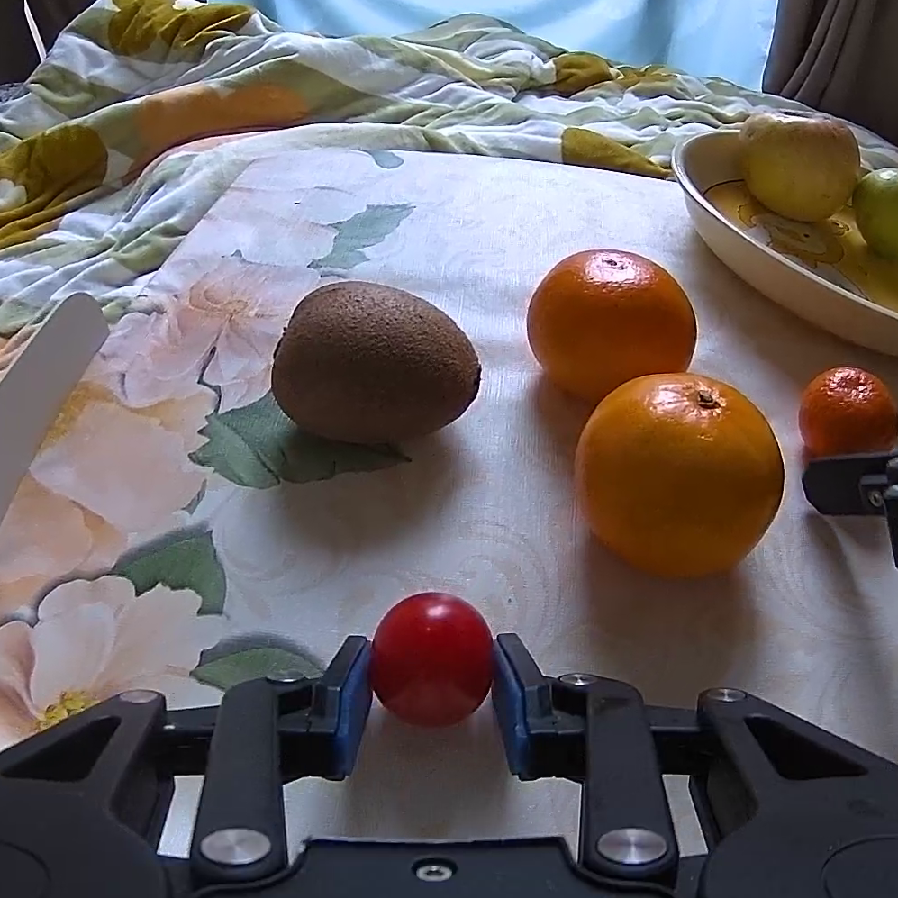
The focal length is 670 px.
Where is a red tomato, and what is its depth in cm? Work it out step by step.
Location: (431, 669)
Endpoints: (425, 728), (438, 591)
Apparent size = sqrt((438 - 425)^2 + (728 - 591)^2) = 138 px
Real size: about 2.9 cm
Depth = focal length * real size / apparent size = 670 * 2.9 / 138 = 14.1 cm
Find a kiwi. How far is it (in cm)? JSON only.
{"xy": [376, 362], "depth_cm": 18.5}
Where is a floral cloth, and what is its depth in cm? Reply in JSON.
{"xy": [434, 231], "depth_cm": 29.0}
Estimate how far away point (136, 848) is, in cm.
5.7
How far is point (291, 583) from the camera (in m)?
0.178
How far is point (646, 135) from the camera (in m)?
0.809
